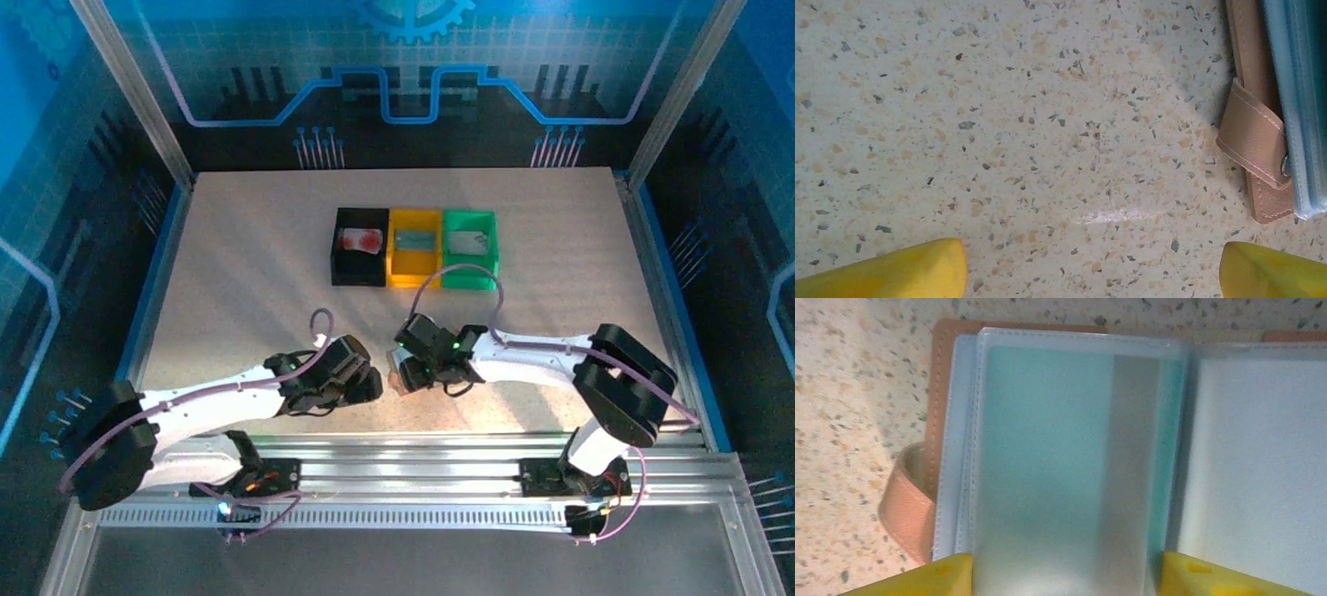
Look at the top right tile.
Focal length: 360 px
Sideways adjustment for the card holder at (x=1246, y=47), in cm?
right by 5.5
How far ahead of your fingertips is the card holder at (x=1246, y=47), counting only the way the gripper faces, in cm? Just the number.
6.2
